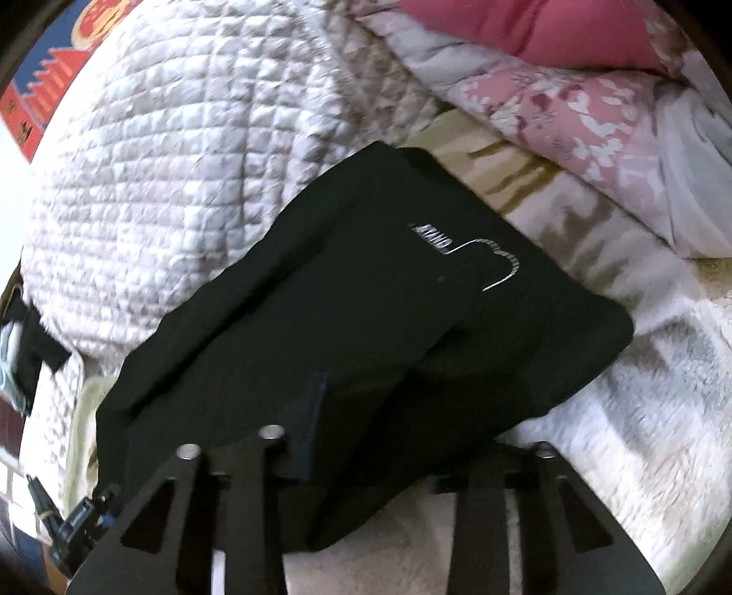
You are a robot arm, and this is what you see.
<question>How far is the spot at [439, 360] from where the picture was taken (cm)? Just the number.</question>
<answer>10.5</answer>
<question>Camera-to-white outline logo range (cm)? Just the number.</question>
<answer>12.4</answer>
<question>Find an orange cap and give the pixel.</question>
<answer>not in the image</answer>
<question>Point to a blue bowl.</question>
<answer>no blue bowl visible</answer>
